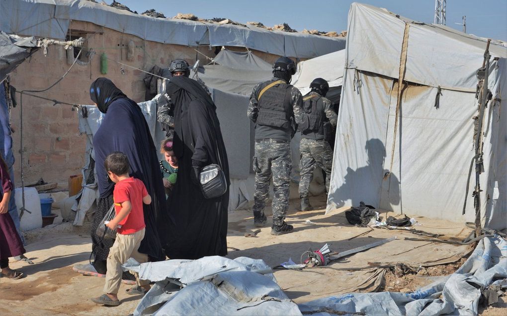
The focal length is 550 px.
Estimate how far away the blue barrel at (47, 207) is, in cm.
692.2
